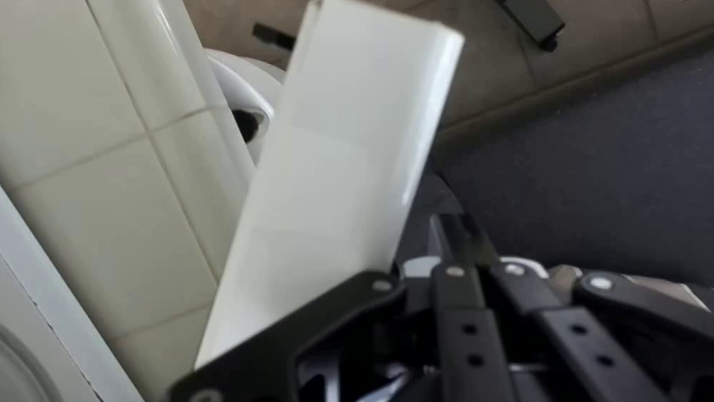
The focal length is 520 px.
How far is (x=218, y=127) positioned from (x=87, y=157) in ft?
0.382

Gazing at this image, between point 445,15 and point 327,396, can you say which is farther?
point 445,15

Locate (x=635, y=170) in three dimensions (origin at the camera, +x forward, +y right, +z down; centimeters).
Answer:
(88.3, 47.2, -5.2)

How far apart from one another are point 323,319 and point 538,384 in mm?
42

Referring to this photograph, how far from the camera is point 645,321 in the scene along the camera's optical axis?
11.0 centimetres

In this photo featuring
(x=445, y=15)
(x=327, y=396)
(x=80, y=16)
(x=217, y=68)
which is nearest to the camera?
(x=327, y=396)

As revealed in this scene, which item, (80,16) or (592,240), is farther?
(592,240)

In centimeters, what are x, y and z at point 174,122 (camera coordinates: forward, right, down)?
(42.8, -15.0, -6.5)

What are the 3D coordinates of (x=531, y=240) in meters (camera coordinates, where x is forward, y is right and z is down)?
(0.920, 0.307, 0.070)

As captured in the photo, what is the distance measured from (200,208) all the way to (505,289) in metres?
0.362

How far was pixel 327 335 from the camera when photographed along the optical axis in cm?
10.3

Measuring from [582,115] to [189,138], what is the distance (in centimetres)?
68.7

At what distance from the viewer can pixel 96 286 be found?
1.516ft

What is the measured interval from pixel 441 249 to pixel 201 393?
3.16 inches

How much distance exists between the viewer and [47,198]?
44.7 centimetres

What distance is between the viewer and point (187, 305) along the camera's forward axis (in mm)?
463

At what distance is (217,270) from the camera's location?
17.88 inches

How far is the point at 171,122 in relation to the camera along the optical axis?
42.8cm

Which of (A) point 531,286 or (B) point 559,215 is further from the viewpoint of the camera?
(B) point 559,215

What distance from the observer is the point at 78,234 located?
45.3 cm

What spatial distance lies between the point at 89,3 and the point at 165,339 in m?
0.291

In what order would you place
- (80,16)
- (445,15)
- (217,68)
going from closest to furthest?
(80,16) → (217,68) → (445,15)

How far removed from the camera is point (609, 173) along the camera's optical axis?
0.887 meters
